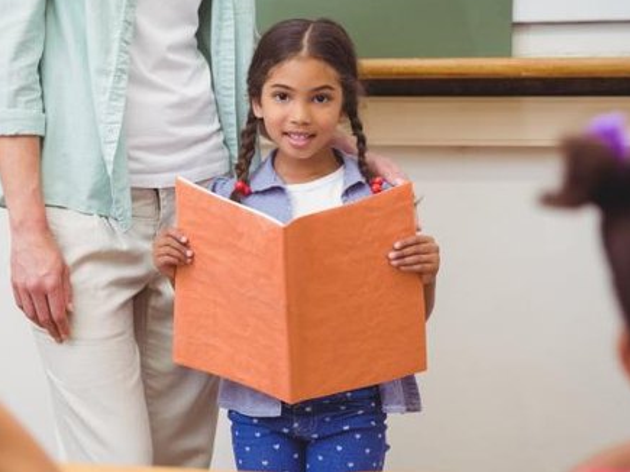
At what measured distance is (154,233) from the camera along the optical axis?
2054 mm

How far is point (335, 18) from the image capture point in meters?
2.56

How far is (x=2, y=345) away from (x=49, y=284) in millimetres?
985

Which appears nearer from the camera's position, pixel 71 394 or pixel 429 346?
pixel 71 394

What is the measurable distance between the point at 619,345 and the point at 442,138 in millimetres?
1748

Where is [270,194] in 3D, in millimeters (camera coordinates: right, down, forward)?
(-76, -70, 2069)

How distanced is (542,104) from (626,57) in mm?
187

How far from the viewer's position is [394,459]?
279 cm

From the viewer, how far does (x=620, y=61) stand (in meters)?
2.45

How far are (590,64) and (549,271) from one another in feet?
1.58

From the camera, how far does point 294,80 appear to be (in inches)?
80.0

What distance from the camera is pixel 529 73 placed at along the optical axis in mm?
2462

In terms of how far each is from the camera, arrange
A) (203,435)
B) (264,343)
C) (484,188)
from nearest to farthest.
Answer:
(264,343) < (203,435) < (484,188)

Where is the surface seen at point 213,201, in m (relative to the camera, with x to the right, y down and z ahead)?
(-0.15, -0.05, 1.81)

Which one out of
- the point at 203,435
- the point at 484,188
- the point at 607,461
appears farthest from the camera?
the point at 484,188

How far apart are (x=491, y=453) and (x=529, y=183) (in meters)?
0.62

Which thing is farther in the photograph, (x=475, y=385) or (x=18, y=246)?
(x=475, y=385)

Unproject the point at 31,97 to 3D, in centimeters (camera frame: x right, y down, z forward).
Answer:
(-45, -22, 194)

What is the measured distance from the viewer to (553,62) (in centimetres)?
246

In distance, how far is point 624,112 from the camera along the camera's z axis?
2546 mm

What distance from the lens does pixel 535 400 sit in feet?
8.99

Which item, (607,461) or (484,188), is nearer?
(607,461)

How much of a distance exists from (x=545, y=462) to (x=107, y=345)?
1180mm
